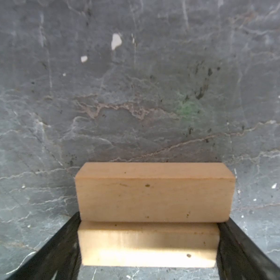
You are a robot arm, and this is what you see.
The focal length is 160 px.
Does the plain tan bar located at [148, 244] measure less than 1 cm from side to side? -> Nope
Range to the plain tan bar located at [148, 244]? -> 8.0 cm
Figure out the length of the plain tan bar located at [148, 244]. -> 7.0 cm
